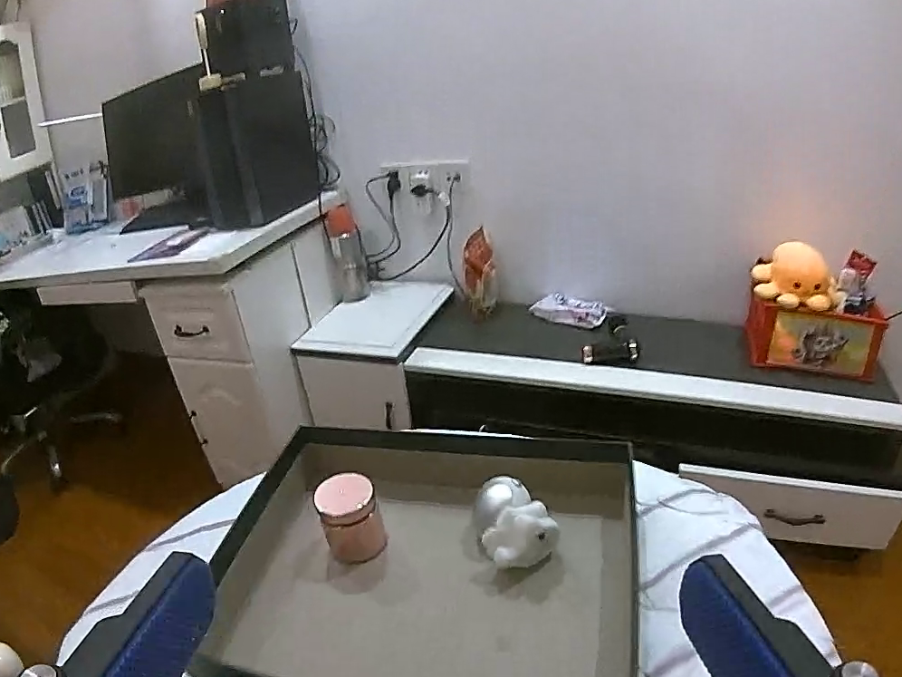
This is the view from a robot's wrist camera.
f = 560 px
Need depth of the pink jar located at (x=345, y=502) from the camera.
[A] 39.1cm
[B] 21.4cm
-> [A] 39.1cm
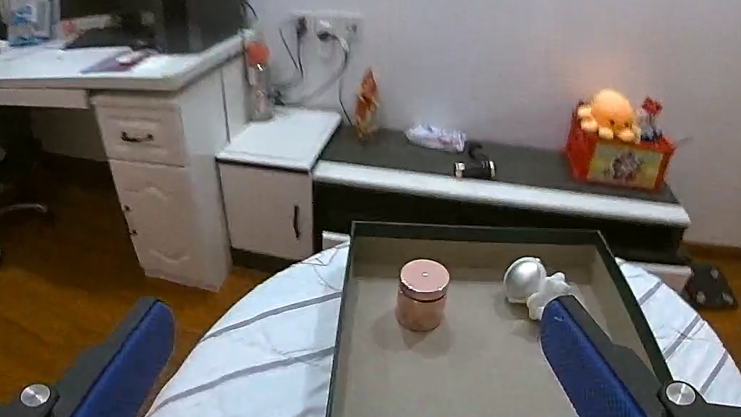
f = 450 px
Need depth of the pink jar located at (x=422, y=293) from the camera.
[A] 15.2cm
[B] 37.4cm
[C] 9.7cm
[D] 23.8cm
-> [B] 37.4cm
